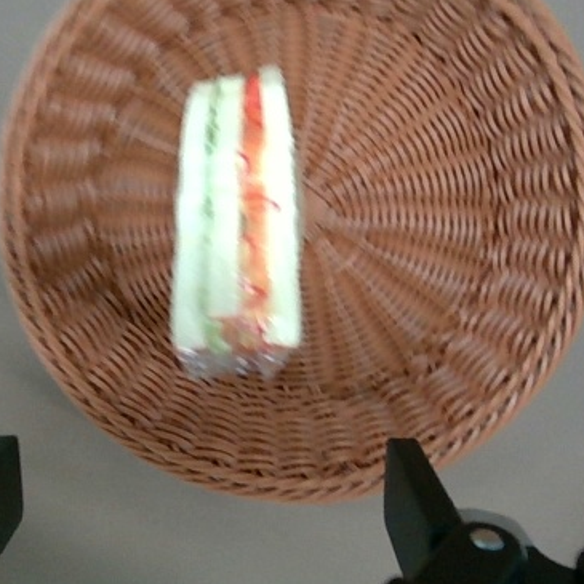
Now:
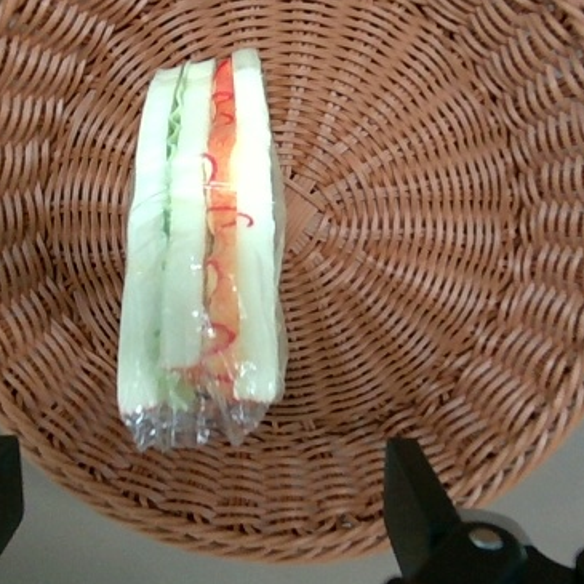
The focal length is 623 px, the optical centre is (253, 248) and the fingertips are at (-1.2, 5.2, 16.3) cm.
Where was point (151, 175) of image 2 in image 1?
[194, 168]
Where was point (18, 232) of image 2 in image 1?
[72, 217]
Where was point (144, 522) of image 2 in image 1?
[176, 464]
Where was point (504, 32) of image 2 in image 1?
[485, 59]
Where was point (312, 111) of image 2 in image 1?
[324, 120]
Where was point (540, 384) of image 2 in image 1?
[511, 354]
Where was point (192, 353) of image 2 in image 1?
[233, 305]
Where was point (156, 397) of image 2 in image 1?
[203, 339]
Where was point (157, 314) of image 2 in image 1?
[202, 276]
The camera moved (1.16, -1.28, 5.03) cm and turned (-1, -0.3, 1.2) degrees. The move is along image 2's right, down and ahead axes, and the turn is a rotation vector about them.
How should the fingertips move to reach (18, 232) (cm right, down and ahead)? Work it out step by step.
In image 1: (72, 217)
Lens distortion: small
Without the rotation = (72, 217) rotated by (1, 0.3, -1.2) degrees = (75, 210)
Parallax in x = 75 - 18 = 57 px
Pixels from centre = 75 - 253 = -178 px
Depth = (focal length * move right - pixels from centre * move ahead) / parallax = (623 * 1.16 - (-178) * 5.03) / 57 = (722.68 - (-895.34)) / 57 = 1618.02 / 57 = 28.4 cm
Right of the camera = (x - centre x) * depth / focal length = (18 - 253) * 28.4 / 623 = -10.7 cm
Down from the camera = (y - centre y) * depth / focal length = (232 - 248) * 28.4 / 623 = -0.7 cm
Offset = (right, down, depth) - fingertips = (-10.7, -0.7, 28.4) - (-1.2, 5.2, 16.3) = (-9.5, -5.9, 12.1) cm
Between the fingers? no
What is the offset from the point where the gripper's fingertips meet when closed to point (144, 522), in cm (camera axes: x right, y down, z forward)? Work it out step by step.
In image 1: (176, 464)
Lens distortion: small
Without the rotation = (176, 464) rotated by (1, 0.3, -1.2) degrees = (184, 453)
Parallax in y = 453 - 522 = -69 px
Pixels from centre = 453 - 248 = 205 px
Depth = (focal length * move down - pixels from centre * move ahead) / parallax = (623 * (-1.28) - 205 * 5.03) / (-69) = (-797.44 - 1031.15) / (-69) = -1828.59 / (-69) = 26.5 cm
Right of the camera = (x - centre x) * depth / focal length = (144 - 253) * 26.5 / 623 = -4.6 cm
Down from the camera = (y - centre y) * depth / focal length = (522 - 248) * 26.5 / 623 = 11.7 cm
Offset = (right, down, depth) - fingertips = (-4.6, 11.7, 26.5) - (-1.2, 5.2, 16.3) = (-3.4, 6.5, 10.2) cm
Between the fingers? no
